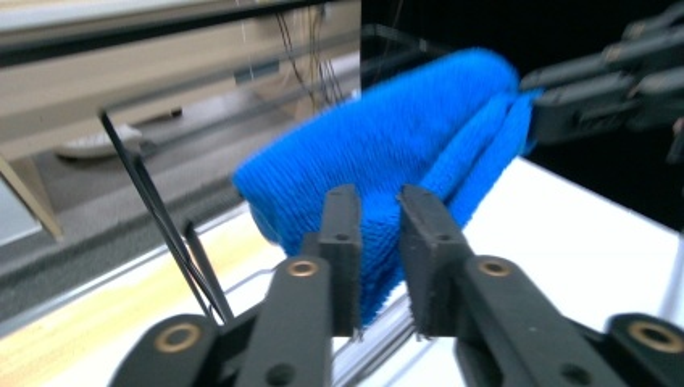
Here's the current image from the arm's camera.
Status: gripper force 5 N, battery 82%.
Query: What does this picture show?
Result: A blue cloth is held up by black robot grippers above a white surface, with a black rack beside it and a desk in the background.
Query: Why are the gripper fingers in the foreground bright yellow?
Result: They aren't yellow; the gripper fingers are black.
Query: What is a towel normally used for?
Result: It is used for drying or wiping things.
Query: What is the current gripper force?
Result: 5 N
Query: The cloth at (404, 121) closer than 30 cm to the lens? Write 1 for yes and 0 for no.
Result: 1
